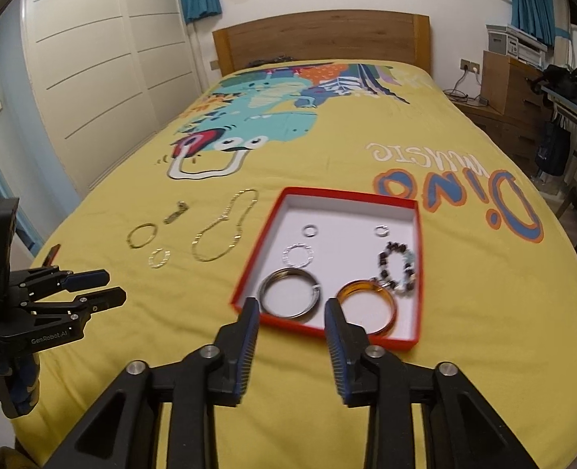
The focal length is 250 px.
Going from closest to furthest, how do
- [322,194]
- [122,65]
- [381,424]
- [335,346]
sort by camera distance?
1. [381,424]
2. [335,346]
3. [322,194]
4. [122,65]

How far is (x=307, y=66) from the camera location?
121.9 cm

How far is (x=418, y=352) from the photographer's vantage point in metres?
0.213

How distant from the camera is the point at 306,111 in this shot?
77.8 centimetres

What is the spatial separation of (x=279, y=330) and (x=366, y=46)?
5.866ft

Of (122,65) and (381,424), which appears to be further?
(122,65)

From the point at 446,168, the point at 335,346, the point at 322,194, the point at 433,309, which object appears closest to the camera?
the point at 335,346

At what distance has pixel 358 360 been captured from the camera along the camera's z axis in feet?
0.237

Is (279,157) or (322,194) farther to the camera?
(279,157)

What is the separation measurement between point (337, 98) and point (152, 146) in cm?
77.7

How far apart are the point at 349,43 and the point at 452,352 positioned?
1.806 m

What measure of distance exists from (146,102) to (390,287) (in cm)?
169.0

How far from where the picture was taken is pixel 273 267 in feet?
1.067

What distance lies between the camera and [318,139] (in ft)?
1.896

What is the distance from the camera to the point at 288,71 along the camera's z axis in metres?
1.226

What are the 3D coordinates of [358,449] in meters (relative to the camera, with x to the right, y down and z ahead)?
(0.062, 0.192, 0.151)

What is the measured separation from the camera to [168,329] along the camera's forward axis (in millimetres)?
283

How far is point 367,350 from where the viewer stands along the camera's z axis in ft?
0.247

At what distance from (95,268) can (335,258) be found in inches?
18.64

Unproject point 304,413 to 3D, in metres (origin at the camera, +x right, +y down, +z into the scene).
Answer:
(0.014, 0.169, 0.188)

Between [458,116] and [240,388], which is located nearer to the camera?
[240,388]

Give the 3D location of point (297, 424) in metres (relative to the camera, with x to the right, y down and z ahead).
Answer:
(0.008, 0.177, 0.181)

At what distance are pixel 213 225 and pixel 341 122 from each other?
0.486 m
